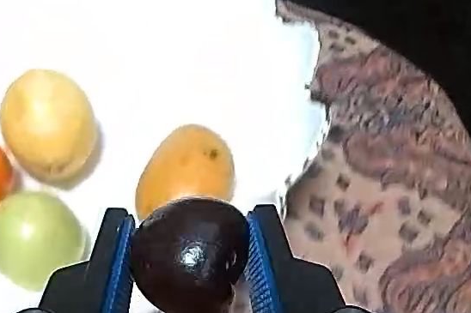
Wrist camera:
Give your best guess for how wide the small tan round fruit at (49, 129) is. [inches] Number only.
1.9

Any idea how far the white scalloped bowl at (168, 39) is from the small tan round fruit at (49, 129), in inches? Number only.
4.5

Can you tell me which is farther away, the small tan round fruit at (49, 129) or the white scalloped bowl?
white scalloped bowl

